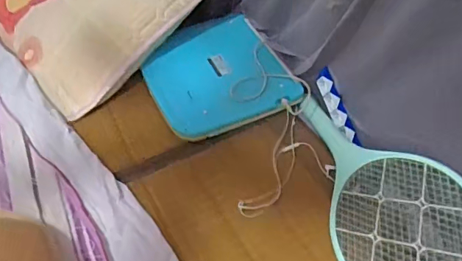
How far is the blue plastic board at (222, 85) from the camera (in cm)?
92.0
